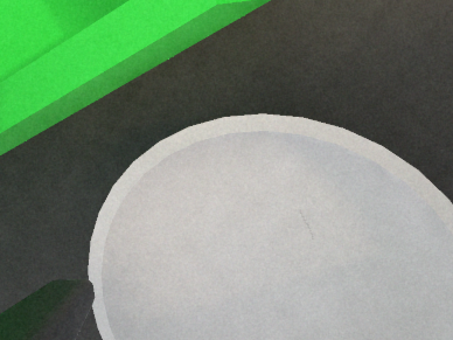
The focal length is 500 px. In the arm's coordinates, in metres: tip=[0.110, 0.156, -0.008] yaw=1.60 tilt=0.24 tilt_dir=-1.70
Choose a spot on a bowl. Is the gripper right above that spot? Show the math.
Bowl: at (290, 269)
Going straight down, the gripper lands at: (335, 211)
Gap right in the image ≈ -0.009 m
Gap up in the image ≈ -0.015 m
Image right, in the arm's axes = (cos(yaw), sin(yaw)) = (cos(1.60), sin(1.60)) = (-0.029, 1.000)
Image up, in the arm's axes = (-sin(yaw), cos(yaw)) = (-1.000, -0.029)
Move = gap right · image right + gap up · image up = -0.009 · (-0.029, 1.000) + (-0.015) · (-1.000, -0.029) = (0.015, -0.009) m
Target = tip + move = (0.110, 0.156) + (0.015, -0.009) = (0.125, 0.147) m
Length of the move = √(0.015² + (-0.009)²) = 0.017 m
Lined up (within 0.02 m)? 0.017 < 0.02, so yes
